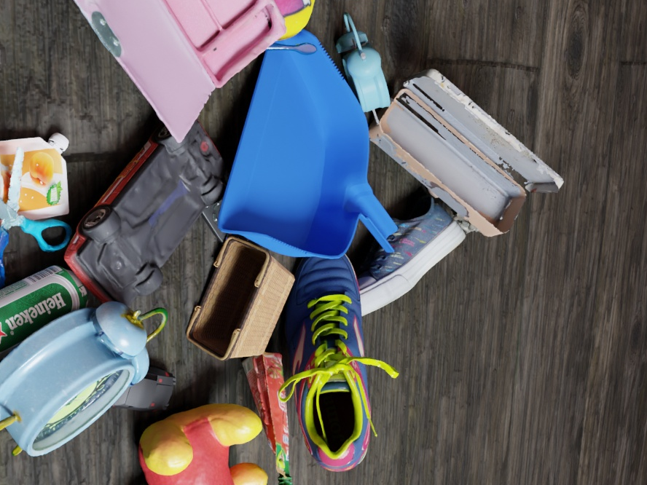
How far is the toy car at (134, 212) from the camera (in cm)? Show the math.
Edge pixels: (213, 142), (89, 290)
Actual span ≈ 16.9 cm
Span in pixels = √((213 - 89)² + (290 - 142)²) = 193 px
Focal length ≈ 670 px
Distance = focal length · actual span / span in pixels = 670 · 16.9 / 193 = 58.7 cm
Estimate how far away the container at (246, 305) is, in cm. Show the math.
Edge pixels: (265, 249), (218, 359)
Actual span ≈ 11.9 cm
Span in pixels = √((265 - 218)² + (359 - 249)²) = 120 px
Distance = focal length · actual span / span in pixels = 670 · 11.9 / 120 = 66.4 cm
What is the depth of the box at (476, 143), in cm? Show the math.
Edge pixels: (393, 98), (521, 207)
Actual span ≈ 20.3 cm
Span in pixels = √((521 - 393)² + (207 - 98)²) = 168 px
Distance = focal length · actual span / span in pixels = 670 · 20.3 / 168 = 81.0 cm
